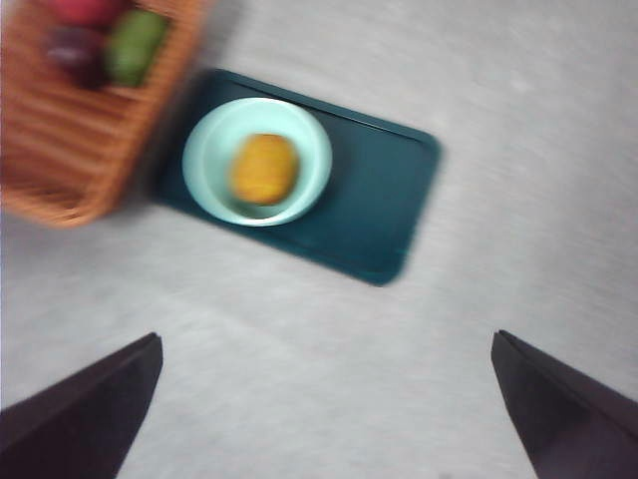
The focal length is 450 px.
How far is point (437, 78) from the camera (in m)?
0.469
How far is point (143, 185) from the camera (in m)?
0.459
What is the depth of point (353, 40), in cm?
48.8
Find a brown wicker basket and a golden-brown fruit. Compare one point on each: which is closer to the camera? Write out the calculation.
Brown wicker basket: at (71, 139), depth ≈ 46.8 cm
Golden-brown fruit: at (265, 168), depth ≈ 39.8 cm
Comparison: 39.8 < 46.8
Closer to the camera: golden-brown fruit
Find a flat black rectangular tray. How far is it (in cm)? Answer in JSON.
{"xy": [368, 210], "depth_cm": 43.3}
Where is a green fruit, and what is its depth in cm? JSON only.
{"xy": [135, 44], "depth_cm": 43.1}
